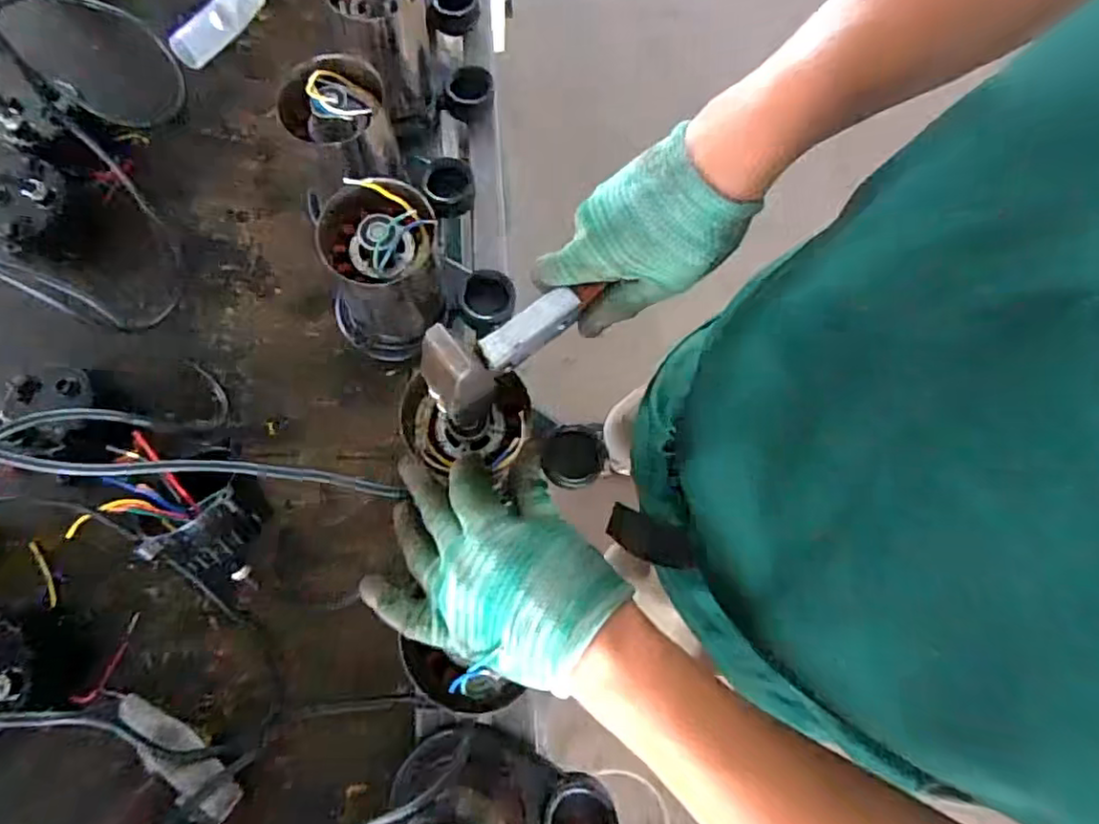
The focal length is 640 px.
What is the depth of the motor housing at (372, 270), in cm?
56.2
